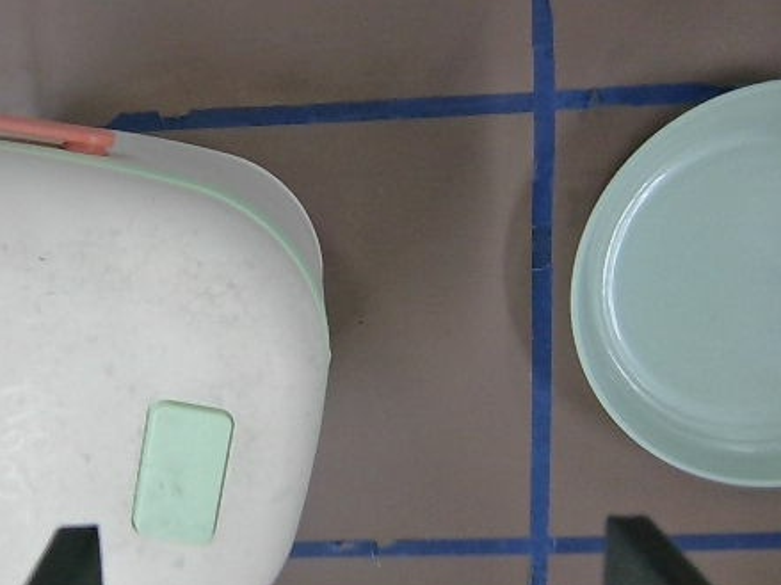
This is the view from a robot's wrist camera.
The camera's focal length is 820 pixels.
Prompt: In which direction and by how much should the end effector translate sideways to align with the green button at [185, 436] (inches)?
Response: Left: 1.7 in

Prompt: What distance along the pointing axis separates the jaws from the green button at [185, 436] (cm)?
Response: About 8.9 cm

